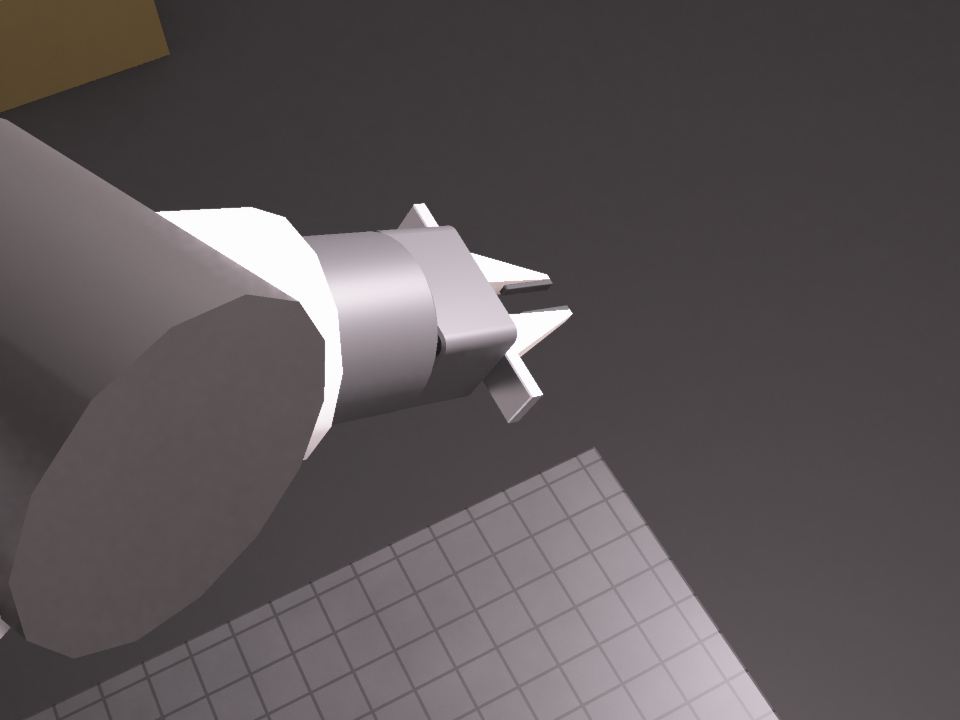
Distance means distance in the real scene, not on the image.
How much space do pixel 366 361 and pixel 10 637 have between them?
1250mm

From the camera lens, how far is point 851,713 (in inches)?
53.16

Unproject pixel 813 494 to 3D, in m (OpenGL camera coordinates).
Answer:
(0.430, -0.173, -1.515)

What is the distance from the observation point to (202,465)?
0.958ft

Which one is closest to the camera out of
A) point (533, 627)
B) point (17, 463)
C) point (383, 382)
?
point (17, 463)

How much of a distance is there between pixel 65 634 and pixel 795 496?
1339mm

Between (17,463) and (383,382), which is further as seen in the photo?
(383,382)

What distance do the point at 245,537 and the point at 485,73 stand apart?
1.748 metres

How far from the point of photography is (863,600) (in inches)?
56.28

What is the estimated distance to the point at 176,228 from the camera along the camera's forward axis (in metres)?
0.303

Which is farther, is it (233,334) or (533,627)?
(533,627)

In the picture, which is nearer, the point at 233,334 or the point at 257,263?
the point at 233,334

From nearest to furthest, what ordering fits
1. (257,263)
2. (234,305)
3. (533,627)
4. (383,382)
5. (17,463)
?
(17,463)
(234,305)
(257,263)
(383,382)
(533,627)

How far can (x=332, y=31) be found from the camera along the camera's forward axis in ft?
6.772

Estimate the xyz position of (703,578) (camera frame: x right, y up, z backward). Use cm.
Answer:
(27.6, -27.0, -145.1)

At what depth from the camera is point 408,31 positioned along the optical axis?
6.757 feet

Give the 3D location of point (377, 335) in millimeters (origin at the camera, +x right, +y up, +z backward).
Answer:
(-30, 7, -349)

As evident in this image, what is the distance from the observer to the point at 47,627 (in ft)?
0.889

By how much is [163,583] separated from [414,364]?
10.2 centimetres

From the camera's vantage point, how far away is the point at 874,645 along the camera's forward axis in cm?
139.6

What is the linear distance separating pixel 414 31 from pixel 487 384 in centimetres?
175.7

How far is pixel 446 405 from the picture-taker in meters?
1.606

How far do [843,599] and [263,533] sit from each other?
72.5 centimetres
